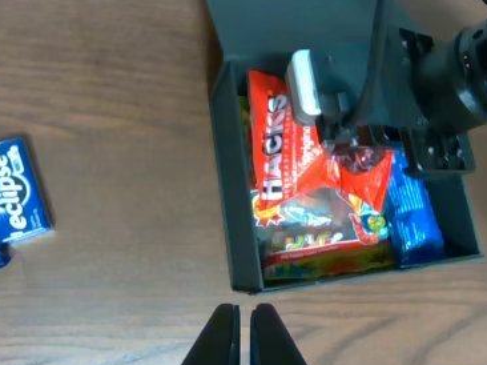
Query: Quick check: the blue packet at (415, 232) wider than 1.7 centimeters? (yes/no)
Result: Yes
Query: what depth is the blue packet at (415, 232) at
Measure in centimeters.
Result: About 37.4 centimeters
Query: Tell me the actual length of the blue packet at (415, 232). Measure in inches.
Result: About 3.7 inches
